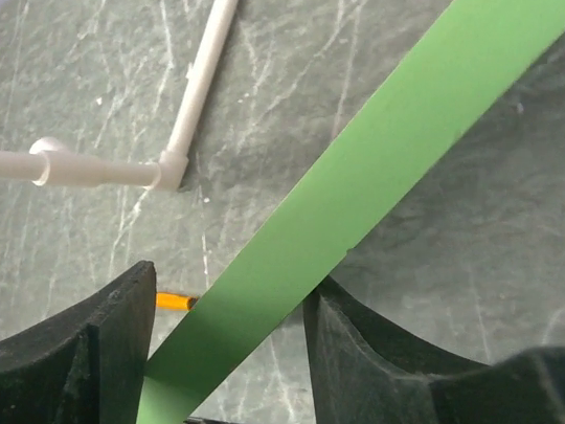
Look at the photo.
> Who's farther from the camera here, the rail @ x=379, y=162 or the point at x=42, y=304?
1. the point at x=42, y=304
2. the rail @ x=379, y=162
1. the point at x=42, y=304
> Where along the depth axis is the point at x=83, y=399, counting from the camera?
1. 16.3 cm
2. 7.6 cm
2. 7.6 cm
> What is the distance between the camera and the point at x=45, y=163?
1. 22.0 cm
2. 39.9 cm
2. 39.9 cm
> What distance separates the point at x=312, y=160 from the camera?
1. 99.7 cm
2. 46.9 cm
2. 46.9 cm
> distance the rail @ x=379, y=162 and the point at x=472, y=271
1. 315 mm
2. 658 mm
1. 315 mm
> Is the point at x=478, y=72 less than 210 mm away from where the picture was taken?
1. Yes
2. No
1. Yes
